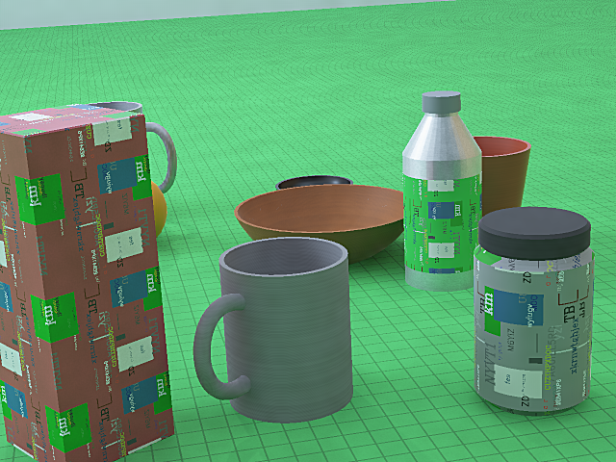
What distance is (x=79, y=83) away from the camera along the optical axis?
2.104 m

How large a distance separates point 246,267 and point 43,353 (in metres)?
0.154

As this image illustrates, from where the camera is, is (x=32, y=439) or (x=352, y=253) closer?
(x=32, y=439)

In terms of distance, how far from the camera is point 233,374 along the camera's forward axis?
613 mm

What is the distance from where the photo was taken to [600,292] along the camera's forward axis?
787 mm

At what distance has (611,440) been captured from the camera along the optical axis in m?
0.563

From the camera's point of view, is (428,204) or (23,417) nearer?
(23,417)

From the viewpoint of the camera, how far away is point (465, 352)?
0.688 metres

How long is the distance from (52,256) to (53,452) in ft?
0.373

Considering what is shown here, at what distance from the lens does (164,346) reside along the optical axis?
0.577m

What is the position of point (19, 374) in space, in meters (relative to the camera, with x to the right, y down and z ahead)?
(-0.159, 0.079, 0.560)

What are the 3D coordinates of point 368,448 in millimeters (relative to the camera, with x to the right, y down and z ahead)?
(34, 121, 568)

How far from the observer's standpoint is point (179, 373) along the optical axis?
2.220 ft

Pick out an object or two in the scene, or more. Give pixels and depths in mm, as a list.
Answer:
- bowl (327,216): 966 mm
- mug (281,330): 584 mm

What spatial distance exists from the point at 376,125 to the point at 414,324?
787mm

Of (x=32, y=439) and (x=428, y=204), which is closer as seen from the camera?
(x=32, y=439)

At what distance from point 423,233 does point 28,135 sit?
37.9 cm

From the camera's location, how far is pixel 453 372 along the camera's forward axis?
659 millimetres
